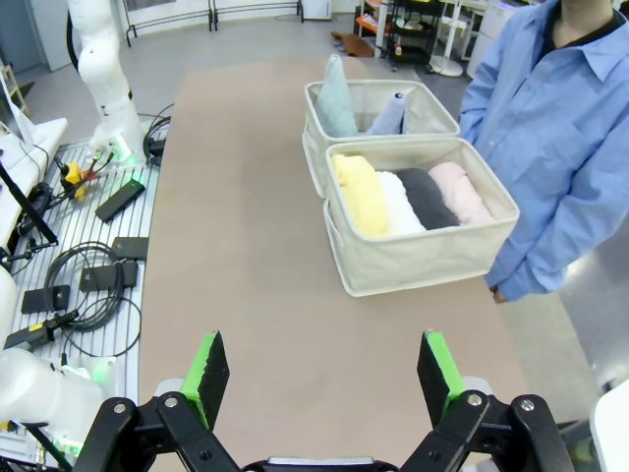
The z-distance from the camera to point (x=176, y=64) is two thousand nine hundred sixty-one millimetres.
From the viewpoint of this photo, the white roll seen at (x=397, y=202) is five hundred ninety millimetres away.
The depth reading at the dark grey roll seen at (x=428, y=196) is six hundred four millimetres.
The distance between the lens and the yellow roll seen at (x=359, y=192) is five hundred sixty-four millimetres.
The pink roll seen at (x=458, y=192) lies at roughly six hundred eight millimetres from the camera.
